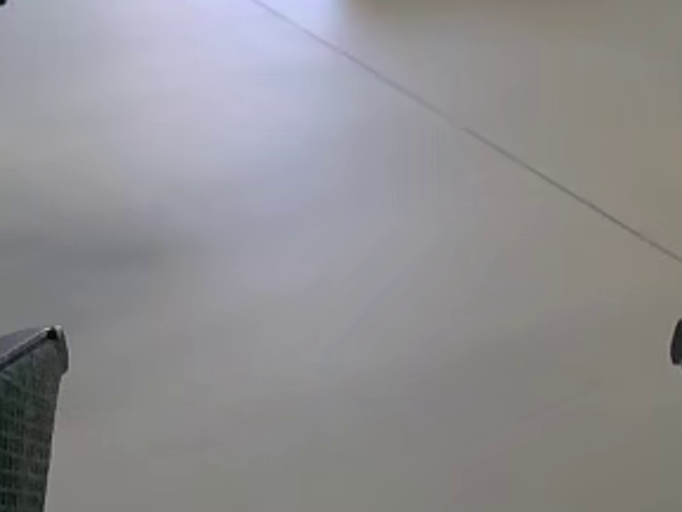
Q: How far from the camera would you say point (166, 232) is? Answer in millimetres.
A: 345 millimetres.
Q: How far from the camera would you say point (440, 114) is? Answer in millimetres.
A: 454 millimetres.
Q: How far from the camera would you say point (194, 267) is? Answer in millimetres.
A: 323 millimetres.
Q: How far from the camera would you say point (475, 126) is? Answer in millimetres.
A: 442 millimetres.
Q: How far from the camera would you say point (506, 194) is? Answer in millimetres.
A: 380 millimetres.
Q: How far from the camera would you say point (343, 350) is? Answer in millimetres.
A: 283 millimetres.
